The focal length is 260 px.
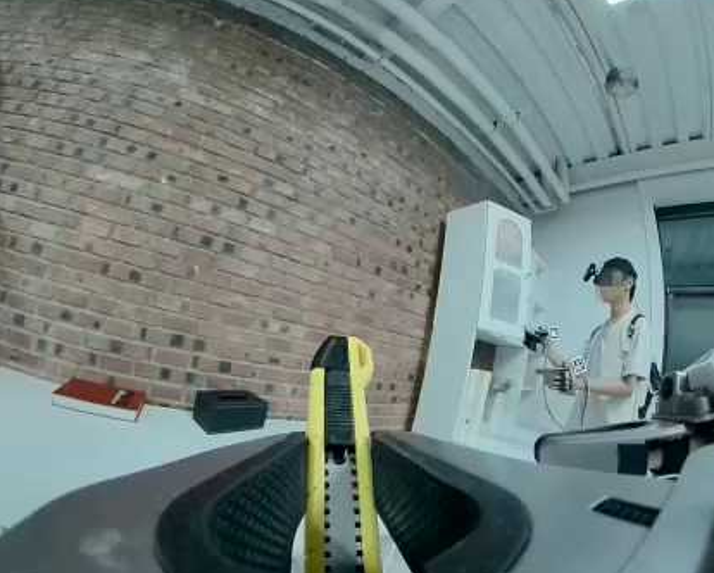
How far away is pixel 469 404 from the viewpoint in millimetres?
1038

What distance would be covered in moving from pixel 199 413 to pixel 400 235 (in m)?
1.138

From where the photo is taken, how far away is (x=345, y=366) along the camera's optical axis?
5.17 inches

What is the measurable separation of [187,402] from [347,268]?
0.799 metres

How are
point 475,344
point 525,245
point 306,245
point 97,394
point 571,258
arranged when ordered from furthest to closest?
point 571,258
point 475,344
point 525,245
point 306,245
point 97,394

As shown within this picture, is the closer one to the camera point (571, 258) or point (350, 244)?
point (350, 244)

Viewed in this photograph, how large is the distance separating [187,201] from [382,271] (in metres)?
0.849

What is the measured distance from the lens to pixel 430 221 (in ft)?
4.700

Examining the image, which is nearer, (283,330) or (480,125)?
(283,330)

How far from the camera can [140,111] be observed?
653mm

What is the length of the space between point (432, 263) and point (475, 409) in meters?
0.774

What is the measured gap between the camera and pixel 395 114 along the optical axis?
1.364 metres

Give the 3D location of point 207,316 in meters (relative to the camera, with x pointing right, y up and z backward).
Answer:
(-0.492, -0.096, -0.773)

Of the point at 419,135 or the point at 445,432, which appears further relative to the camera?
the point at 419,135

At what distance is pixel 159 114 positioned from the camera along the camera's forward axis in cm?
69.4

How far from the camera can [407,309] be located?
1287 mm

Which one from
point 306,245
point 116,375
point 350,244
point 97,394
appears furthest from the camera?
point 350,244

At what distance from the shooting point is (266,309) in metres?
0.891

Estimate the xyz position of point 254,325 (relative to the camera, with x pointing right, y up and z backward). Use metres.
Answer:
(-0.360, -0.135, -0.862)

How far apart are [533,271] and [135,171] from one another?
217.5cm

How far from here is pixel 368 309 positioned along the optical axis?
3.770 feet

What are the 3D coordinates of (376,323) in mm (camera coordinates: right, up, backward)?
(91, -168, -1172)

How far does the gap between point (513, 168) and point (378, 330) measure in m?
1.662
